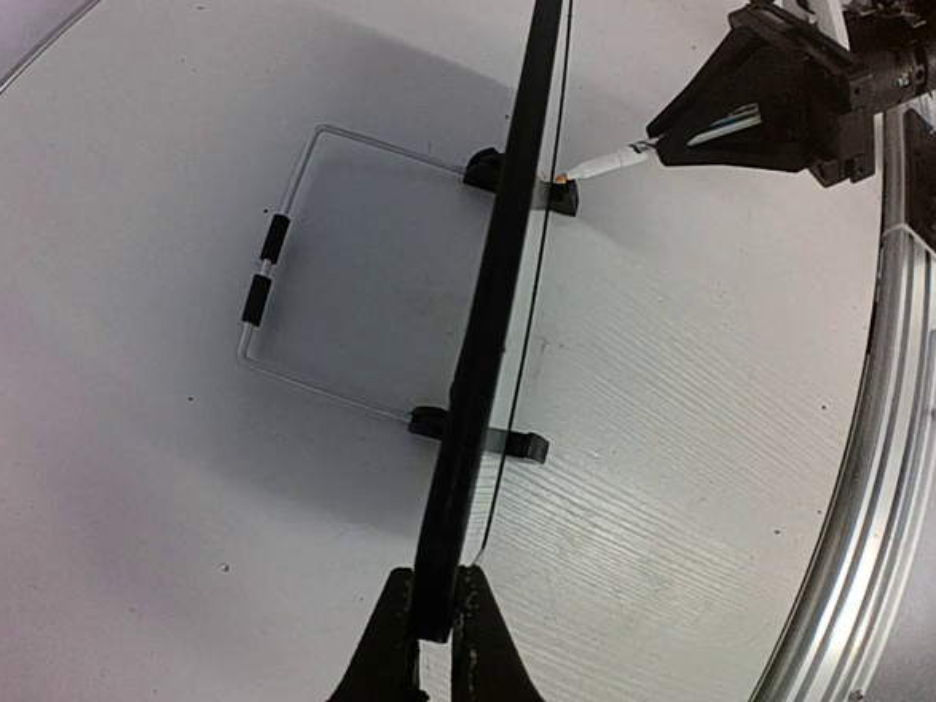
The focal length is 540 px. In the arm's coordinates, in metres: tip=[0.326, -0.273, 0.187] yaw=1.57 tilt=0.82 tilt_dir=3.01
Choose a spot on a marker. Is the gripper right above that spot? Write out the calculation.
Marker: pixel (608, 165)
Going straight down, the gripper lands at: (442, 584)
Gap right in the image ≈ 0.101 m
Gap up in the image ≈ 0.178 m
Image right, in the arm's axes = (cos(yaw), sin(yaw)) = (cos(1.57), sin(1.57)) = (0.001, 1.000)
Image up, in the arm's axes = (-sin(yaw), cos(yaw)) = (-1.000, 0.001)
Move = gap right × image right + gap up × image up = 0.101 × (0.001, 1.000) + 0.178 × (-1.000, 0.001) = (-0.178, 0.101) m
Goal = tip + move = (0.326, -0.273) + (-0.178, 0.101) = (0.148, -0.172) m
Distance to move = √((-0.178)² + 0.101²) = 0.205 m
Lined up (within 0.02 m)? 0.205 ≥ 0.02, so no
